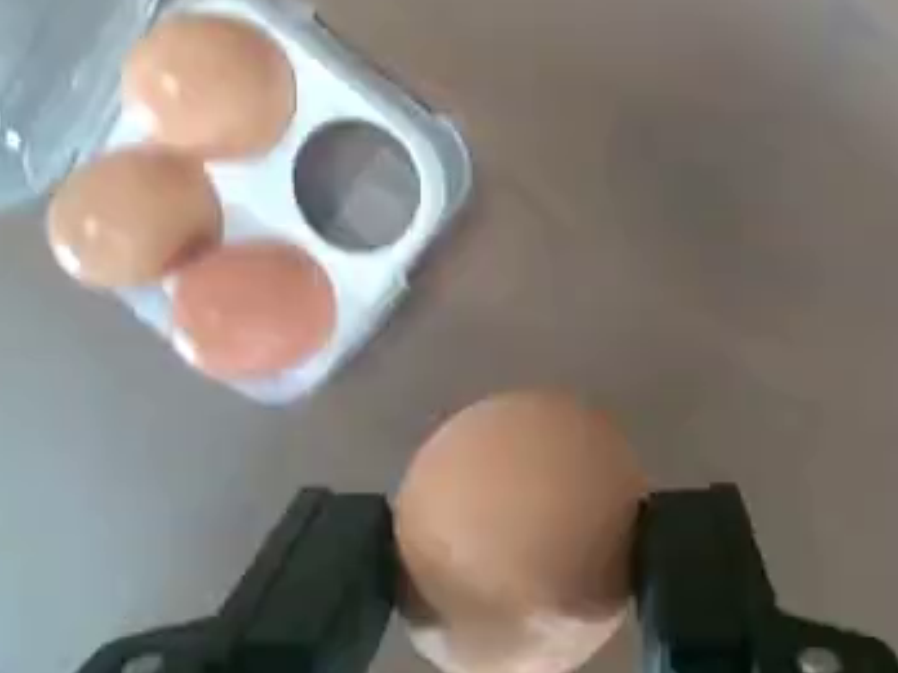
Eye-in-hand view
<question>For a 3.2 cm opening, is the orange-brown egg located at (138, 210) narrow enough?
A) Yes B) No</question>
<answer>B</answer>
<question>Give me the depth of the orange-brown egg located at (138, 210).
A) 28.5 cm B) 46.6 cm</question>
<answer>A</answer>
